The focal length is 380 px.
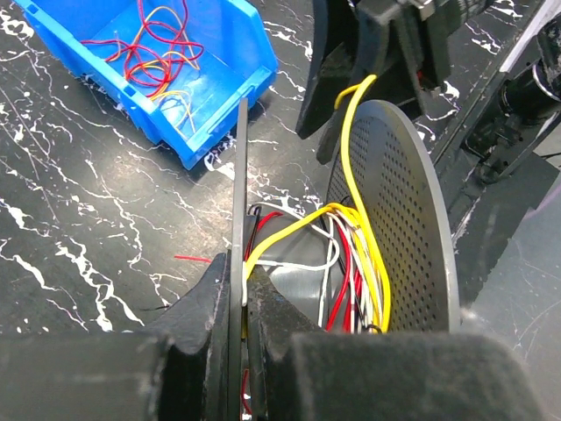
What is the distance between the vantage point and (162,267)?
413 mm

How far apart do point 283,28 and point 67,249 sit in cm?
38.6

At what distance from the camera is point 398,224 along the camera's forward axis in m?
0.14

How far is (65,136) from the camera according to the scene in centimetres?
43.5

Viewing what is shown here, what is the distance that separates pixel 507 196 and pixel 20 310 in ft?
1.89

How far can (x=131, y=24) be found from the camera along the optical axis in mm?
474

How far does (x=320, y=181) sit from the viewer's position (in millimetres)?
458

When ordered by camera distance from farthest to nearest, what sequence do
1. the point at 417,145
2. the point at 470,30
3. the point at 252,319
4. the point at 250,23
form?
the point at 470,30
the point at 250,23
the point at 417,145
the point at 252,319

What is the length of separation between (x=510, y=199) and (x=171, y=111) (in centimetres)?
42.3

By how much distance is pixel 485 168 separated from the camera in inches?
18.73

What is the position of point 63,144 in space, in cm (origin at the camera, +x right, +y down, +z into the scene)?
(-26.1, -8.0, 43.2)

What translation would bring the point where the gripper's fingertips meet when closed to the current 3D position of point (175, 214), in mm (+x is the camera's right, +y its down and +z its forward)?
(-104, -15, 280)

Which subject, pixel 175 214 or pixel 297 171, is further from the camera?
pixel 297 171

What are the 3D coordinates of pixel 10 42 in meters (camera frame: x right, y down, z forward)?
(-0.348, -0.217, 0.454)

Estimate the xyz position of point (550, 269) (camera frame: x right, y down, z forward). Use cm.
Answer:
(31.2, 6.9, 46.5)

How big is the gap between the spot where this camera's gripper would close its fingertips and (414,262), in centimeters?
6.3

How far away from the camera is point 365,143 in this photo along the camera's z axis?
0.18m

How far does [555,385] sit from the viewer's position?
1.429ft

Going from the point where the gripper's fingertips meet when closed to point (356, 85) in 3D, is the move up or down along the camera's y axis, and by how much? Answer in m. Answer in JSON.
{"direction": "up", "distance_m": 0.098}

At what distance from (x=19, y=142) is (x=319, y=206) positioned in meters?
0.37

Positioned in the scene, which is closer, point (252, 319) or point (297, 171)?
point (252, 319)

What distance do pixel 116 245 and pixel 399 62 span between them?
1.111ft

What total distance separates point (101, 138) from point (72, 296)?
7.41 inches

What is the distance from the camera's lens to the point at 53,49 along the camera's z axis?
0.40m

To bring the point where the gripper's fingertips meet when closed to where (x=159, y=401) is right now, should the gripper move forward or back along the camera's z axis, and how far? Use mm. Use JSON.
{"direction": "back", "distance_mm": 109}

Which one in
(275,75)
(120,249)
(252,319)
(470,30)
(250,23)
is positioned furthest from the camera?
(470,30)

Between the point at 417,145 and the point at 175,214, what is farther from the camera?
the point at 175,214
